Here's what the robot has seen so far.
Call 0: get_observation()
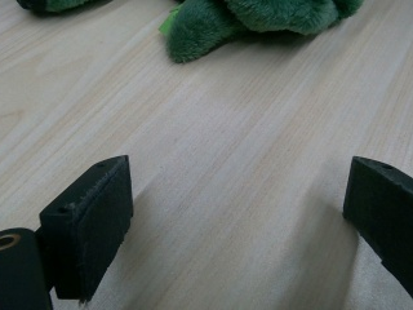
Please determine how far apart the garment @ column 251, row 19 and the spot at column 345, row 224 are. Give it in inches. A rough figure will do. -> roughly 4 inches
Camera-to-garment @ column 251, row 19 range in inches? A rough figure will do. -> roughly 5 inches
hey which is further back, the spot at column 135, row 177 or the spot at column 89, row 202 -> the spot at column 135, row 177
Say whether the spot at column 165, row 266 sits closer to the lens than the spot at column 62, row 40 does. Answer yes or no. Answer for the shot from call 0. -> yes
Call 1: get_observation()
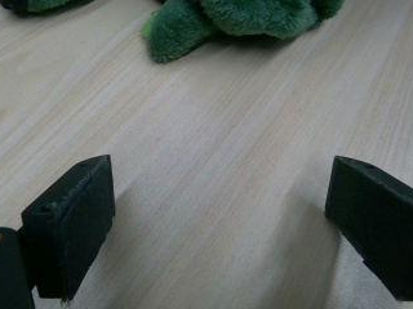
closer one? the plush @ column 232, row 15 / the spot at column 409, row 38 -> the plush @ column 232, row 15
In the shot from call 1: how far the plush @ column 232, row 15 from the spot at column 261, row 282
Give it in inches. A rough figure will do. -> roughly 4 inches
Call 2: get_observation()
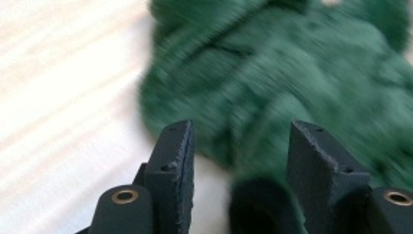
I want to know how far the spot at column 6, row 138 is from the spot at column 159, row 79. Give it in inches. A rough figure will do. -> roughly 3 inches
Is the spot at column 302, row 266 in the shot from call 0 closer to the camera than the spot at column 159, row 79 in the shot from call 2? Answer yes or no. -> yes
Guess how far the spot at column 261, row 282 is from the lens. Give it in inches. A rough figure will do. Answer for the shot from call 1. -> roughly 4 inches
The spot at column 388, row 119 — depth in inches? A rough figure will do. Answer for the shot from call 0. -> roughly 5 inches
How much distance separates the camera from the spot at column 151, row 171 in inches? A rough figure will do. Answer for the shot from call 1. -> roughly 4 inches
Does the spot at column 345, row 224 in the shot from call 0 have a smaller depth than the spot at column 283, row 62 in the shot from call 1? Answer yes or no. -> yes
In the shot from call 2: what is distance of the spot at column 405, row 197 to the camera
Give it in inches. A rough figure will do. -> roughly 3 inches
